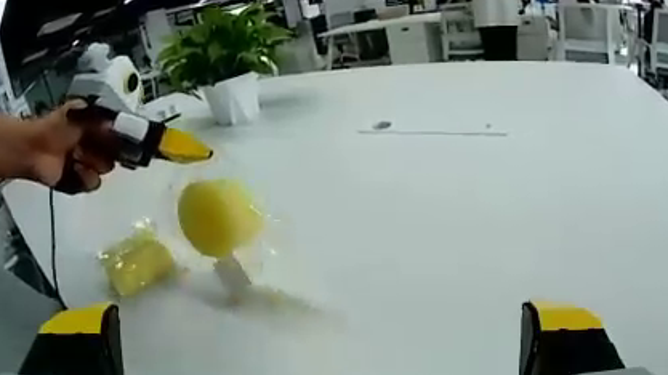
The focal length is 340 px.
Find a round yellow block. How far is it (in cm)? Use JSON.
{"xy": [218, 217], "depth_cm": 28.6}
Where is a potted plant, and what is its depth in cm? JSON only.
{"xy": [217, 58], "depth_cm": 79.2}
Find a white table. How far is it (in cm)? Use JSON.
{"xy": [479, 247], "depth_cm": 31.1}
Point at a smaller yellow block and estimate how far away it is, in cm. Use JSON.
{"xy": [136, 260], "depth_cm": 35.6}
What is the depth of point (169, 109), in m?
1.413
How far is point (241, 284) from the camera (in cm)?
32.8
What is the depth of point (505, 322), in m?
0.224
